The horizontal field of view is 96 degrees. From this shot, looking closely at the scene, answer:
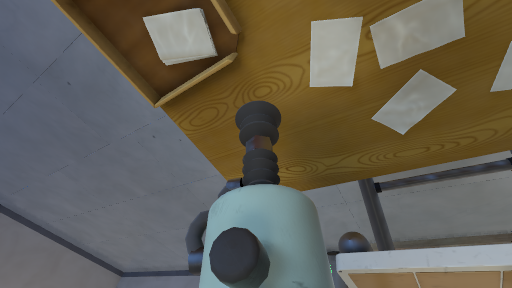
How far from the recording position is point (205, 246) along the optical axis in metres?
0.071

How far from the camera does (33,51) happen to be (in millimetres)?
1383

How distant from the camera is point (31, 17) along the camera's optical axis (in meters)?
1.240

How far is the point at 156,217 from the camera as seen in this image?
2516mm

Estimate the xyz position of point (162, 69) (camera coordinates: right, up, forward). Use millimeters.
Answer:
(-174, 138, 426)

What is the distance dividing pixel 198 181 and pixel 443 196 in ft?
5.798

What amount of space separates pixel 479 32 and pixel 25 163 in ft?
10.793

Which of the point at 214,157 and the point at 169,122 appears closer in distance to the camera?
the point at 214,157

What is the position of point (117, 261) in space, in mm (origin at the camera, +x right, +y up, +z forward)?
(-2335, -1981, 3869)

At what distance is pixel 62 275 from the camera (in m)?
3.512

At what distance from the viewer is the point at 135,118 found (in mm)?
1587

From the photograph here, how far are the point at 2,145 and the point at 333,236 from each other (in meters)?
3.191

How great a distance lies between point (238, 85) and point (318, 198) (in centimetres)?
153.6

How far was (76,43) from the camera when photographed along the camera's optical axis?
129.1cm

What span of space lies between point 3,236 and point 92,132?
288.1 centimetres

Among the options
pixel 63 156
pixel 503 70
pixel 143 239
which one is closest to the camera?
pixel 503 70

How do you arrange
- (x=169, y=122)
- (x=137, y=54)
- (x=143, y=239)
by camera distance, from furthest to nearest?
1. (x=143, y=239)
2. (x=169, y=122)
3. (x=137, y=54)

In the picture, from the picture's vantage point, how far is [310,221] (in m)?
0.069

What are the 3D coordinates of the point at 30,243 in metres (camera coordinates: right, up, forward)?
(-3.259, -1.438, 3.317)

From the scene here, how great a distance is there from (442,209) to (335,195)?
2.342ft

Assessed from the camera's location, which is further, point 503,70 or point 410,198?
point 410,198

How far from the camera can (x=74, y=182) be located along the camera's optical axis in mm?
2354

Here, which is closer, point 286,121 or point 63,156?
point 286,121
